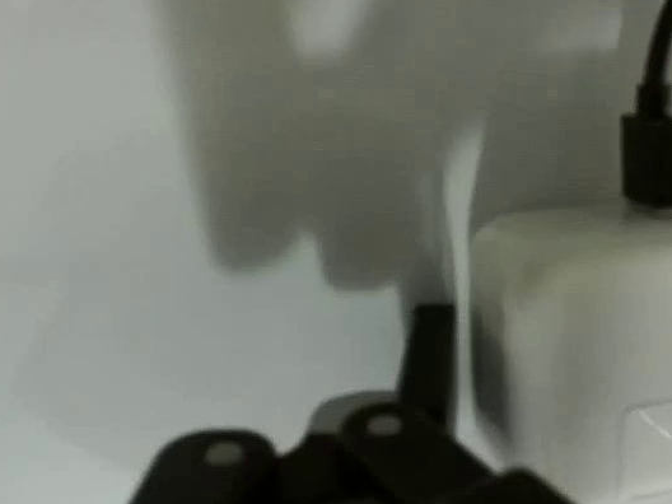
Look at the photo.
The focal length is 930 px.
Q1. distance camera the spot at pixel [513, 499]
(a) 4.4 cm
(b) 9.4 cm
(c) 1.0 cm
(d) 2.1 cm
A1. b

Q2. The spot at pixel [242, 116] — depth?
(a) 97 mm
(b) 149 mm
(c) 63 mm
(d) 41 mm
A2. b

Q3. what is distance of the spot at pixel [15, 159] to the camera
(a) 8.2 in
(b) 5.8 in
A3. b

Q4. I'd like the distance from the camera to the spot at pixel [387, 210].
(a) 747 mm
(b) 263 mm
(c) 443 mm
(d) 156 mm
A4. d

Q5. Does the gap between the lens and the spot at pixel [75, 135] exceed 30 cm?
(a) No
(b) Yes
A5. a

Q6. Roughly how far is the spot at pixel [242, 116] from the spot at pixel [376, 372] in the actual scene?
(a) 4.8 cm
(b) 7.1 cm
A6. a

